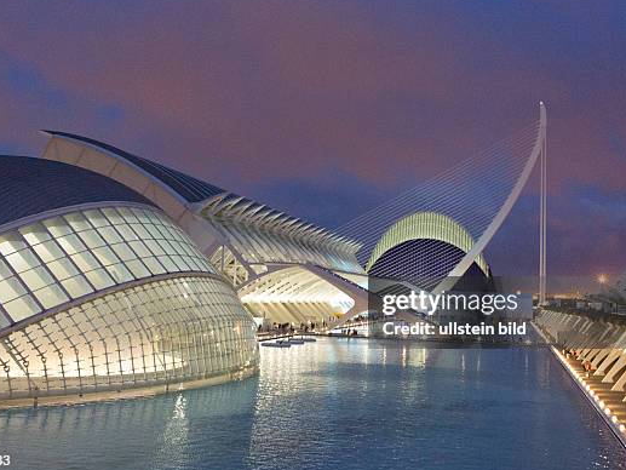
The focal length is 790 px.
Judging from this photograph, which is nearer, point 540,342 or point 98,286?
point 98,286

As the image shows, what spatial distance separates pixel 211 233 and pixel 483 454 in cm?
3748

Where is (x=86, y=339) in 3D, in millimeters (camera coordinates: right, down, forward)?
(-6105, 2825, 21322)

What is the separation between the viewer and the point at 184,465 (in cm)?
1379

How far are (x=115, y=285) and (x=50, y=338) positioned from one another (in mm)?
3040

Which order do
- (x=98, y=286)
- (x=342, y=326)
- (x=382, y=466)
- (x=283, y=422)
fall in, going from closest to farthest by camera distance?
(x=382, y=466) → (x=283, y=422) → (x=98, y=286) → (x=342, y=326)

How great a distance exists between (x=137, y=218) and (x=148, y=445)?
44.2 ft

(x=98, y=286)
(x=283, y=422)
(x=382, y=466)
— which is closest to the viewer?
(x=382, y=466)

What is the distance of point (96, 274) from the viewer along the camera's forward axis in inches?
914

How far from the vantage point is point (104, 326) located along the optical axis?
72.1 ft

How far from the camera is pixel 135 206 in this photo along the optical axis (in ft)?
92.5

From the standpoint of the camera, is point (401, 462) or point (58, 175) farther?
point (58, 175)

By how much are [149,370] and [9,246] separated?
5.26m

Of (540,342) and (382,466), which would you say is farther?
(540,342)

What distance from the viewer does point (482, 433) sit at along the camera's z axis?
57.8ft

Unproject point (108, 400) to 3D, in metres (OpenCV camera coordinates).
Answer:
(-5.32, 4.30, 20.58)

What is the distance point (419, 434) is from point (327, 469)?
3986 millimetres

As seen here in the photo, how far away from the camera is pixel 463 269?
67148 millimetres

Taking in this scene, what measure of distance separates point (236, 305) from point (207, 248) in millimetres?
21133

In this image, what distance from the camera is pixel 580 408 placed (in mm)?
21495

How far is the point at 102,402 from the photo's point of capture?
2023 centimetres

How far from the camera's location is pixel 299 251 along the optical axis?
7063cm

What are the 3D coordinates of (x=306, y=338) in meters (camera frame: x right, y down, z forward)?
(-0.39, 6.66, 51.04)
